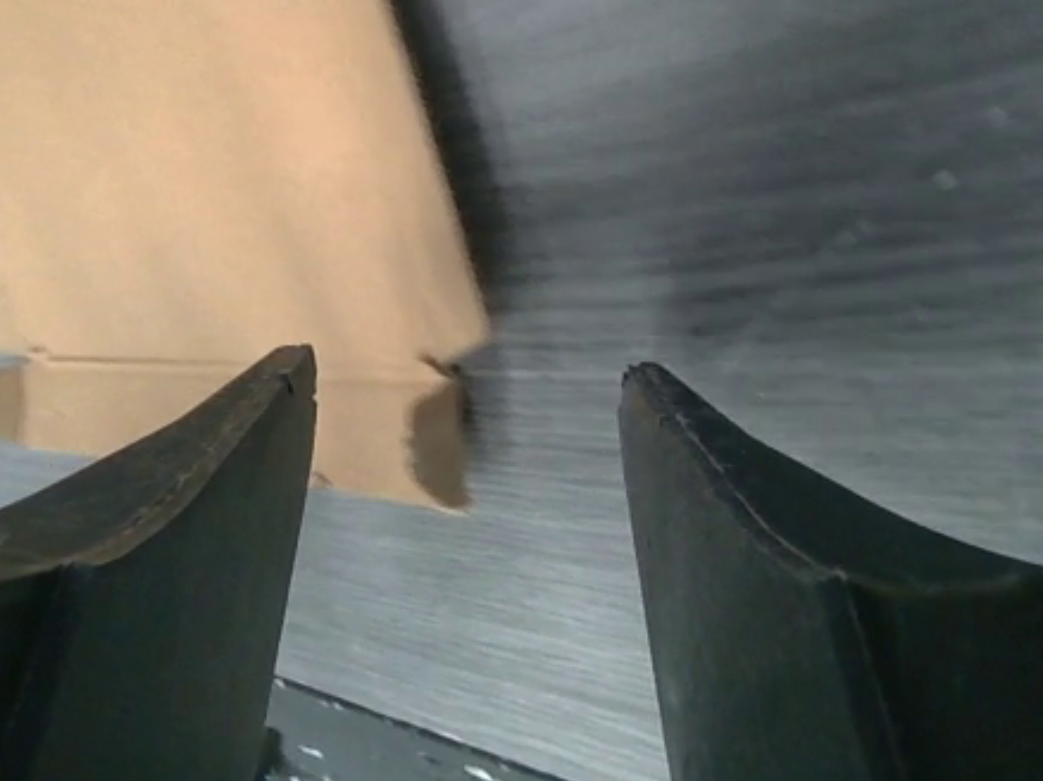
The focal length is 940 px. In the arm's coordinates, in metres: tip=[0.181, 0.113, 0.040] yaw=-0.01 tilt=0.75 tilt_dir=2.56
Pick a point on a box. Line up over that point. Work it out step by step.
Box: at (115, 55)
Spot straight below the gripper: (556, 305)
Gap right in the image ≈ -0.123 m
Gap up in the image ≈ 0.024 m
Image right, in the arm's axes = (cos(yaw), sin(yaw)) = (cos(-0.01), sin(-0.01)) = (1.000, -0.010)
Image up, in the arm's axes = (-sin(yaw), cos(yaw)) = (0.010, 1.000)
Move = gap right · image right + gap up · image up = -0.123 · (1.000, -0.010) + 0.024 · (0.010, 1.000) = (-0.123, 0.025) m
Goal = tip + move = (0.181, 0.113) + (-0.123, 0.025) = (0.058, 0.138) m
Length of the move = √((-0.123)² + 0.025²) = 0.126 m
Lined up before moving (within 0.02 m)? 0.126 ≥ 0.02, so no
